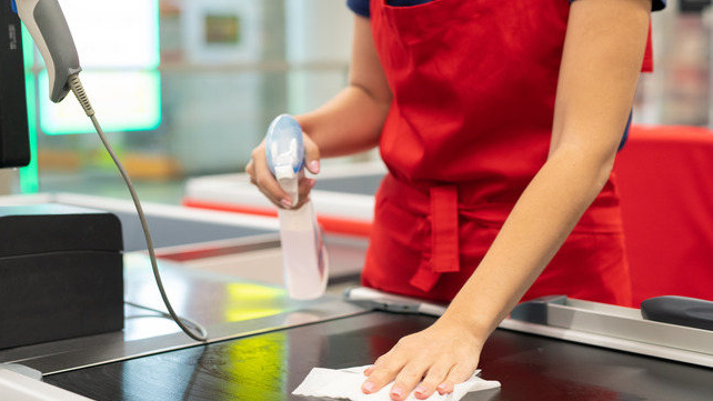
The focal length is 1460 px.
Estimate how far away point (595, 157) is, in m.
1.464
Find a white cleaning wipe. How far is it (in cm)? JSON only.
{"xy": [383, 399], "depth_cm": 134.5}
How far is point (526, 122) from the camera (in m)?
1.661
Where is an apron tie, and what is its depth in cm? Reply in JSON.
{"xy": [440, 238], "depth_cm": 170.9}
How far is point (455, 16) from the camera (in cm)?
163.8
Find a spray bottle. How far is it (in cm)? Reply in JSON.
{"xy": [297, 219], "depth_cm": 178.4}
